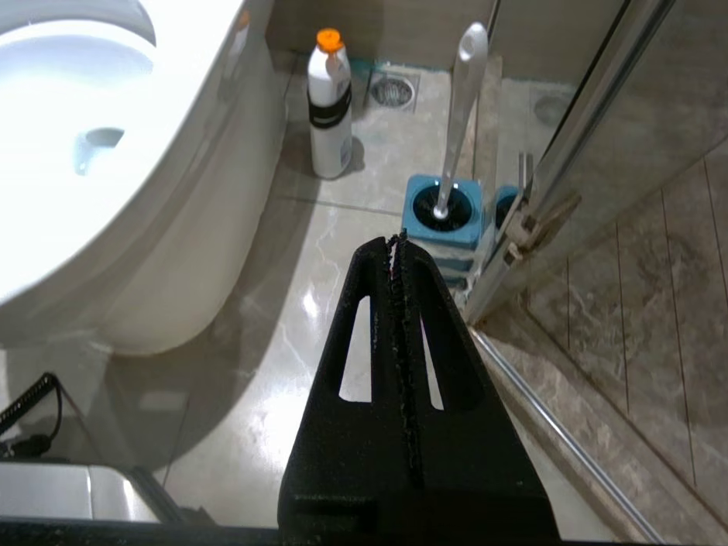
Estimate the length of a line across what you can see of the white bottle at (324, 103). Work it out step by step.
True size ≈ 6.4 cm
Opposite edges: (309, 103), (350, 103)
Size in pixels = 350 - 309 = 41 px
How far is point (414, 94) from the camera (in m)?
0.982
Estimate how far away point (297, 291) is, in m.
0.806
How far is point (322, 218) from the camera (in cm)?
86.6
